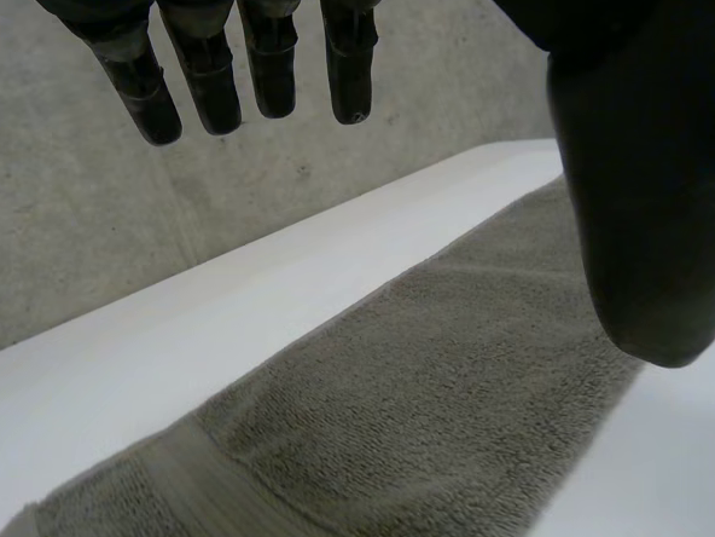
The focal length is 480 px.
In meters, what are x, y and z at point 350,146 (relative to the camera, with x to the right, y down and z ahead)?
(-0.011, -0.207, 0.808)

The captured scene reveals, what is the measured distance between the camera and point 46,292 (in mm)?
574

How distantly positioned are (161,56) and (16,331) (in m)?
0.384

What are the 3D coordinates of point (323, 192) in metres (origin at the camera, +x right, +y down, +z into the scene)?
(-0.057, -0.125, 0.788)

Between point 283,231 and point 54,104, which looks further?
point 283,231

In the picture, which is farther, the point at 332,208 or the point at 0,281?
the point at 332,208

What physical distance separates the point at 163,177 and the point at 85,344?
9.61 inches

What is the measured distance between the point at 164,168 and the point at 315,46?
30.7 cm

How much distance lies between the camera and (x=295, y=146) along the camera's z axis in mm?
745

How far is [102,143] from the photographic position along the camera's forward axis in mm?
588

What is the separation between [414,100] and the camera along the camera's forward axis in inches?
34.57

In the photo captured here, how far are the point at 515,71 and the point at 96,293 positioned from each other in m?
0.934

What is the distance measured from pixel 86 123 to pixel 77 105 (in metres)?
0.022

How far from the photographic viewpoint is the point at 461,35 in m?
0.924

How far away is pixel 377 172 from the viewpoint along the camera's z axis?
2.786 feet

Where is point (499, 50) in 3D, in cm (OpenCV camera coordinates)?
(30.1, -46.2, 99.6)

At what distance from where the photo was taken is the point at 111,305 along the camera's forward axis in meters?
0.607

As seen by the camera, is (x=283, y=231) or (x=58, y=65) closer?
(x=58, y=65)

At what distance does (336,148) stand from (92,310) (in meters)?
0.437

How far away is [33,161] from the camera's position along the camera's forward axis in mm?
548

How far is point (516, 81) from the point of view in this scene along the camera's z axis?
3.429ft
